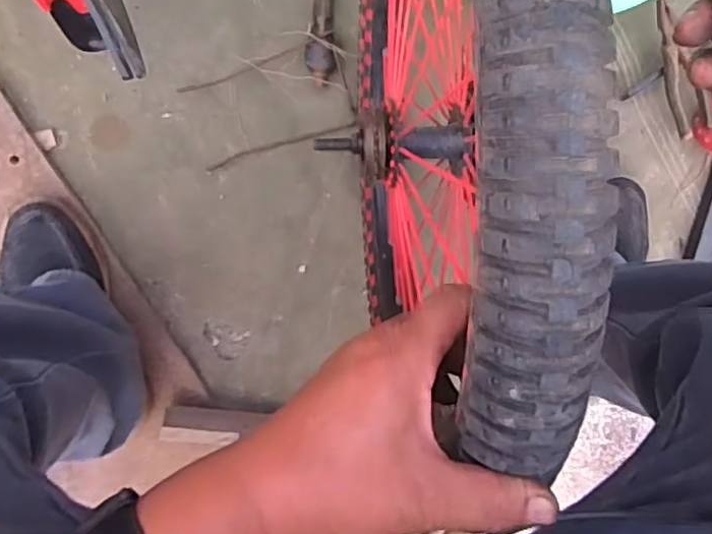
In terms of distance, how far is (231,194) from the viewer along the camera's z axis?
2.291 ft

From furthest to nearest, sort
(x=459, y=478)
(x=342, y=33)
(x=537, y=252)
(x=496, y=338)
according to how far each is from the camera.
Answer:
1. (x=342, y=33)
2. (x=459, y=478)
3. (x=496, y=338)
4. (x=537, y=252)

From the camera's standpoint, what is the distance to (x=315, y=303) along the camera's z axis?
0.731 m

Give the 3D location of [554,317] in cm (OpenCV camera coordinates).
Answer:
(7.3, 1.7, 22.5)

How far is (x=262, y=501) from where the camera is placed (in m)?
0.261

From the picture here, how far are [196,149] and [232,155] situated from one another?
0.130 feet

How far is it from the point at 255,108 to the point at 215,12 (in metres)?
0.112

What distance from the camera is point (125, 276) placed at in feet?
2.300

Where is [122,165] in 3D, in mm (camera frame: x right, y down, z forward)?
(-255, -117, 682)

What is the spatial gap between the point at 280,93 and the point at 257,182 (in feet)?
0.342

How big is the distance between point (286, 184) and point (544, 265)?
1.658 feet

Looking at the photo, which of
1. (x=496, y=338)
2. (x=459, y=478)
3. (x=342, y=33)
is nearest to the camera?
(x=496, y=338)

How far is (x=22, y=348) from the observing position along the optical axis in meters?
0.501

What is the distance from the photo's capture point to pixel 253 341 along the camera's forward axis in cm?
74.4

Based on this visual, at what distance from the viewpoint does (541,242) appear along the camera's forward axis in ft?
0.707

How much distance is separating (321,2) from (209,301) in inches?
14.25

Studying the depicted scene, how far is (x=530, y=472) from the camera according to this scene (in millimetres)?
271

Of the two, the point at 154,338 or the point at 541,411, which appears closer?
the point at 541,411

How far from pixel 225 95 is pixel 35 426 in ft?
1.263

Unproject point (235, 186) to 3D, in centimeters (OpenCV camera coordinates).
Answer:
(-13.4, -9.5, 69.5)

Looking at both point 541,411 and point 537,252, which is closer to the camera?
point 537,252

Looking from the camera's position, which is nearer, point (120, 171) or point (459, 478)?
point (459, 478)

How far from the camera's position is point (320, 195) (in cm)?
69.5
